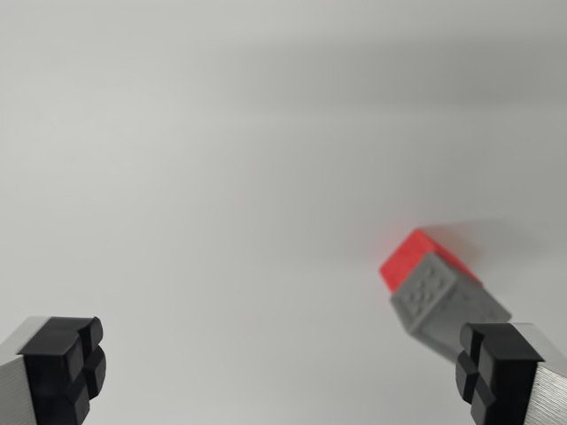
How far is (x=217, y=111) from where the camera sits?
379 millimetres

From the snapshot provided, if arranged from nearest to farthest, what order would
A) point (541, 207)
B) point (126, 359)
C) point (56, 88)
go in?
point (56, 88) < point (541, 207) < point (126, 359)

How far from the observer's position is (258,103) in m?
0.378

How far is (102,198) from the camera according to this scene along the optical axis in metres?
0.397

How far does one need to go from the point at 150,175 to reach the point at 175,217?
4.3 centimetres

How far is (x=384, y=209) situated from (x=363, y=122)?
0.081 metres

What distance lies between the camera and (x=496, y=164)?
400 millimetres

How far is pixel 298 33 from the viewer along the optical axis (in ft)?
1.194

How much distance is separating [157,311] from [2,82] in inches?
9.25

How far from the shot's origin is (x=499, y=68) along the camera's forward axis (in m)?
0.377

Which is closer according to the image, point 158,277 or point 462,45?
point 462,45

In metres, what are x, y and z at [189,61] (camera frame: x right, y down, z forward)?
(-0.082, -0.124, 0.367)

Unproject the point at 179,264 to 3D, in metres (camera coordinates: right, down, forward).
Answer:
(-0.102, 0.047, 0.416)

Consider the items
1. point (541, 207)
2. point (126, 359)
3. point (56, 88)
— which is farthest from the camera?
point (126, 359)

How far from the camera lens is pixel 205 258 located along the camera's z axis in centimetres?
41.6

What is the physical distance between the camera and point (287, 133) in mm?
386

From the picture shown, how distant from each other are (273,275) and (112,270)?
5.85 inches

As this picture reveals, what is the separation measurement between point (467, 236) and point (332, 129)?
162 millimetres

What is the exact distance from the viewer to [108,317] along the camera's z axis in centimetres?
42.9

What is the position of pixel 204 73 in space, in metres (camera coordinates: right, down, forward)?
(-0.071, -0.115, 0.370)

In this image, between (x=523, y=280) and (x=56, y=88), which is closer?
(x=56, y=88)

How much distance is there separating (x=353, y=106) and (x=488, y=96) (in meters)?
0.114
